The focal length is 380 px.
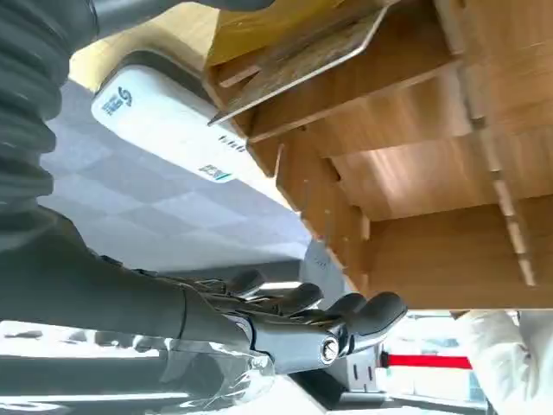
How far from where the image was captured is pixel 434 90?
0.15m

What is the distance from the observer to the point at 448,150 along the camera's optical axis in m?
0.19

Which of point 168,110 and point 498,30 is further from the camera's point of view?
point 168,110

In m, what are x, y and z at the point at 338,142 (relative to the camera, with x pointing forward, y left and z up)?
(0.210, -0.035, 0.037)

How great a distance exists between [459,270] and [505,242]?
0.03m

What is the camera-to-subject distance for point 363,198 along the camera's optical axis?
0.24m

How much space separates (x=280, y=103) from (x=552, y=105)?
116 mm

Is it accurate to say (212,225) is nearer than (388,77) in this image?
No

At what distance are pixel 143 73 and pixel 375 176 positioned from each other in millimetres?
155

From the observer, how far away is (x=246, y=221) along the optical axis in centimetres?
277.4

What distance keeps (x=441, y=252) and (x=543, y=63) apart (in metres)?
0.12

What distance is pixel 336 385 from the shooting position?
120.4 centimetres

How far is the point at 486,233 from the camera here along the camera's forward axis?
0.673 ft

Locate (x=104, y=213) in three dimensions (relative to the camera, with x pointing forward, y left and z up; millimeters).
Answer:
(2883, 1273, -42)

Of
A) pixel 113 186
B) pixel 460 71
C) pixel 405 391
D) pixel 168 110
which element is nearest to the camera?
pixel 460 71

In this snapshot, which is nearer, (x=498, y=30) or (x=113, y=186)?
(x=498, y=30)

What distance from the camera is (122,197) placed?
8.502 ft

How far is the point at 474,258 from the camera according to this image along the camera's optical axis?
0.20m

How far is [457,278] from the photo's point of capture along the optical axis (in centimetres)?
20.6

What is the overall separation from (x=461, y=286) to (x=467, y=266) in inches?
0.47

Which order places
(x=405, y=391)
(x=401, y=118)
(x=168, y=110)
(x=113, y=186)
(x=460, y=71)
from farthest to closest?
(x=405, y=391)
(x=113, y=186)
(x=168, y=110)
(x=401, y=118)
(x=460, y=71)

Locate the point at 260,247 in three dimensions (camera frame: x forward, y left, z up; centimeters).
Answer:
(333.2, 13.5, -35.6)

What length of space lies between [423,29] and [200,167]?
22.5 centimetres
